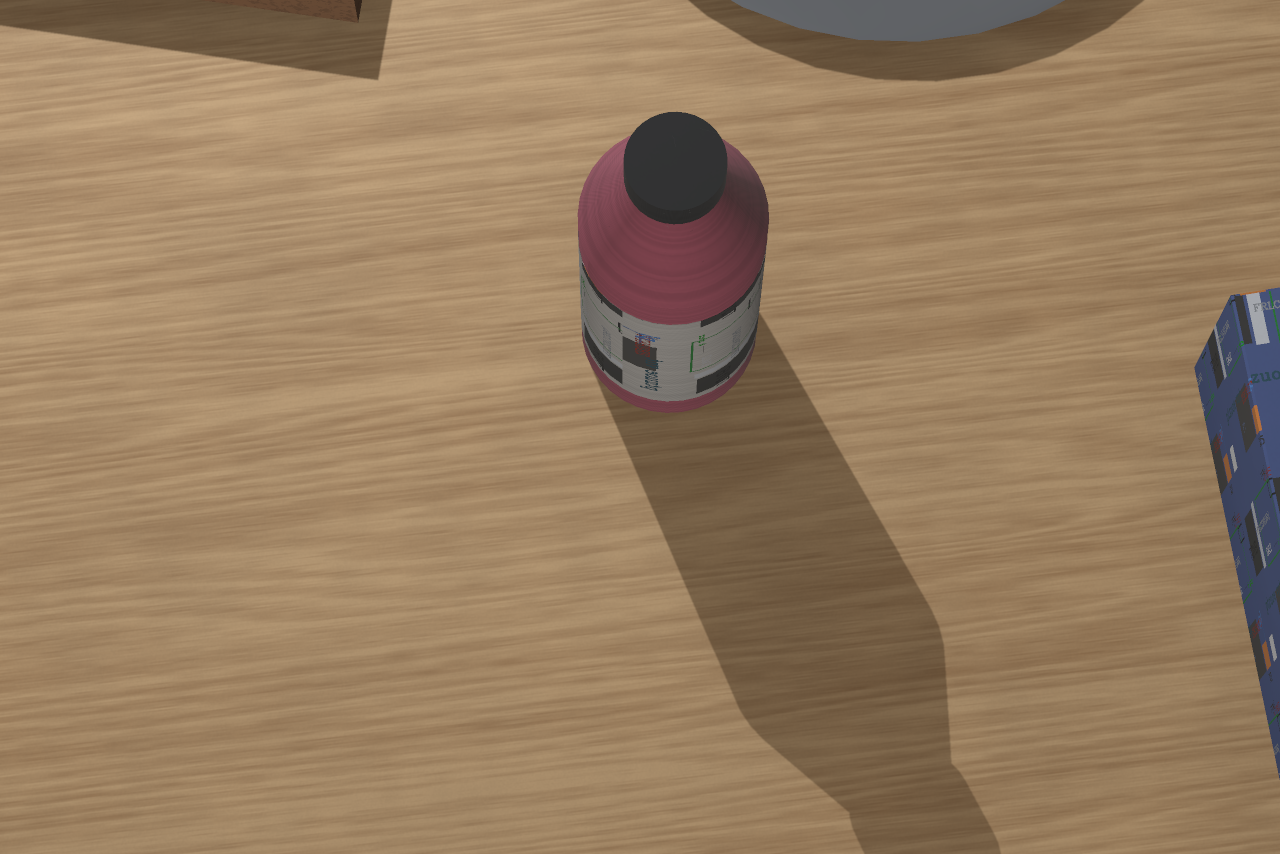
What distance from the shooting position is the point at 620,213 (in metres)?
1.21

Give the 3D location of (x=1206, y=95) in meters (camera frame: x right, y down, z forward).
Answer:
(0.189, -0.111, 1.375)

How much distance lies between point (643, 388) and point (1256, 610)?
0.21 metres

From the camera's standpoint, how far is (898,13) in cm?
136.8

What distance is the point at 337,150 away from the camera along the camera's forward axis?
53.89 inches

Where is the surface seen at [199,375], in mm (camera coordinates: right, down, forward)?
(-145, -17, 1349)

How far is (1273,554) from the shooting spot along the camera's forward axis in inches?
49.87

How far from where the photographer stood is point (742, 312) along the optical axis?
4.157 feet

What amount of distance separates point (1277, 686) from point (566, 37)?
0.32 meters

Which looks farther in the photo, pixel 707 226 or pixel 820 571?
pixel 820 571

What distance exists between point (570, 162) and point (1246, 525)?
255mm

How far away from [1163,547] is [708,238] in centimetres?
21.8

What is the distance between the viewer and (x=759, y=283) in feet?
4.16

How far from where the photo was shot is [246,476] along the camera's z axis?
1.34m

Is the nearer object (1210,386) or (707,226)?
(707,226)

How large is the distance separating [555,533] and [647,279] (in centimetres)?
14.3

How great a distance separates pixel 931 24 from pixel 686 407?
0.502ft

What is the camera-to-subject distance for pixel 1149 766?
4.322 feet

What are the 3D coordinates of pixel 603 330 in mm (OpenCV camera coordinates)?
(-11, -30, 1285)

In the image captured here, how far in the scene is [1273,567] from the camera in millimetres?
1270
